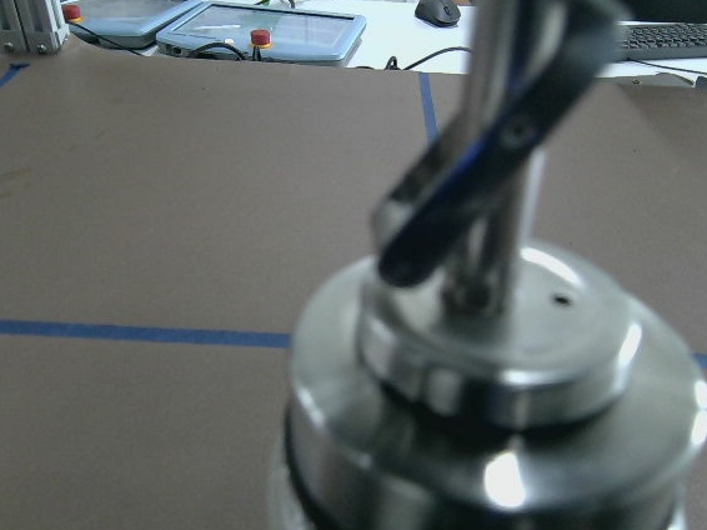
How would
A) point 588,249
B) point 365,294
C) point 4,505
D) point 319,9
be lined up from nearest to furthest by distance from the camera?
1. point 365,294
2. point 4,505
3. point 588,249
4. point 319,9

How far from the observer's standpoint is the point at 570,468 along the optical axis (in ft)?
0.385

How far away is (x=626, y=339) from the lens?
0.127m

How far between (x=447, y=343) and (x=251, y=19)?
970 mm

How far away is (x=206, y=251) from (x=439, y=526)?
269 mm

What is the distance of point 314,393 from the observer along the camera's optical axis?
0.435 feet

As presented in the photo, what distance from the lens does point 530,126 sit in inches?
4.14

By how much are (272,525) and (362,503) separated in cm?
10.9

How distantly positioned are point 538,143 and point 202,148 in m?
0.392

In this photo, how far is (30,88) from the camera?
53.6 cm

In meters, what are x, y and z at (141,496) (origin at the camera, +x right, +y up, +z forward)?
(-0.084, -0.092, 0.229)

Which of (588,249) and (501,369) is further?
(588,249)

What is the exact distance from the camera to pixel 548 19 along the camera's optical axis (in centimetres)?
9.9

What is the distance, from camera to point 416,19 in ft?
3.679

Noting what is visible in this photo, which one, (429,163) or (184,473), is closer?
(429,163)

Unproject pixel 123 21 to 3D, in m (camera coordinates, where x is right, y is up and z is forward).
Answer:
(-0.372, 0.392, 0.931)

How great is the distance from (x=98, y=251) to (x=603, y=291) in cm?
30.1

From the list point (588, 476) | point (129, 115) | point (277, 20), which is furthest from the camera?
point (277, 20)

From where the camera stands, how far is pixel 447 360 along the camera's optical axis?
0.122 m

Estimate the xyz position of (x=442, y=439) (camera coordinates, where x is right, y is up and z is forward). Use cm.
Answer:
(1.9, -3.7, 12.2)

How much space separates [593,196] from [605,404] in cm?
34.3

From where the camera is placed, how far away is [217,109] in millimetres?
519

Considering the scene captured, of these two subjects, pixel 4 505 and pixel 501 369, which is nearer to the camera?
pixel 501 369
